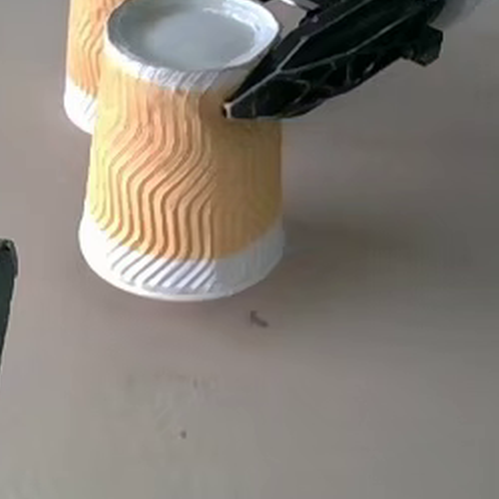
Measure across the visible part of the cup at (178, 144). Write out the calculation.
Real size ≈ 6.3 cm
Opposite edges: (93, 144), (279, 144)
Size in pixels = 279 − 93 = 186 px
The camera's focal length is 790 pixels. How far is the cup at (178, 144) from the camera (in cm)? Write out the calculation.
Distance from the camera = focal length × real size / size in pixels = 790 × 6.3 / 186 = 26.8 cm
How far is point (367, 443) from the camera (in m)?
0.247
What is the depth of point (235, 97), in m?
0.244
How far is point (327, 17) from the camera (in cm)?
25.7
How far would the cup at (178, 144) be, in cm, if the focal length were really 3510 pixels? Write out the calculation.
Distance from the camera = focal length × real size / size in pixels = 3510 × 6.3 / 186 = 118.9 cm
